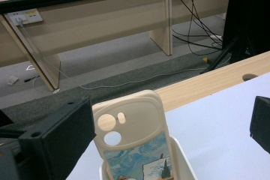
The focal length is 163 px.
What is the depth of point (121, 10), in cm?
135.8
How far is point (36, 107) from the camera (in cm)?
138.1
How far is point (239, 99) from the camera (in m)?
0.374
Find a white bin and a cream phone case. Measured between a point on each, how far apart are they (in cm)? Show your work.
White bin: pixel (183, 162), depth ≈ 19.4 cm
Cream phone case: pixel (131, 131), depth ≈ 18.0 cm
Difference in the image plane ≈ 7.3 cm
Depth difference = 19.4 − 18.0 = 1.4 cm
Distance = √(difference in the image plane² + depth difference²) = √(7.3² + 1.4²) = 7.4 cm
